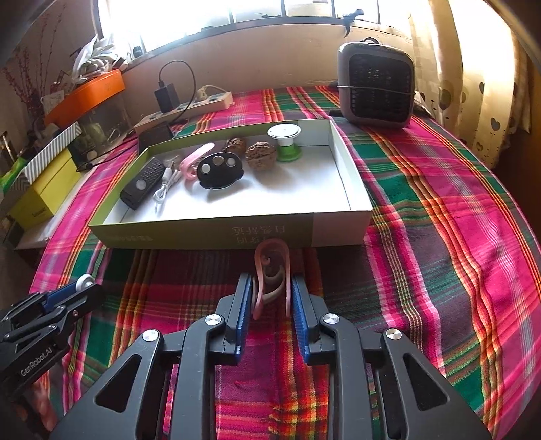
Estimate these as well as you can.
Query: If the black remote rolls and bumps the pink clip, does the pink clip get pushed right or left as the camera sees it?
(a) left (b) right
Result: (b)
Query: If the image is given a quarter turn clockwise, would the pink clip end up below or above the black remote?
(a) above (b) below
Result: (b)
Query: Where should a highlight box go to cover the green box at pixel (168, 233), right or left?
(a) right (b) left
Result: (b)
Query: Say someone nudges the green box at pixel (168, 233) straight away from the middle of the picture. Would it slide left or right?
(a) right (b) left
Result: (b)
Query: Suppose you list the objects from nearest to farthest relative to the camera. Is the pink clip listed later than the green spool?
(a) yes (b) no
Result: (b)
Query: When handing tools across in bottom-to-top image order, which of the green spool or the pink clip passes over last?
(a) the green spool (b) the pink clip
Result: (a)
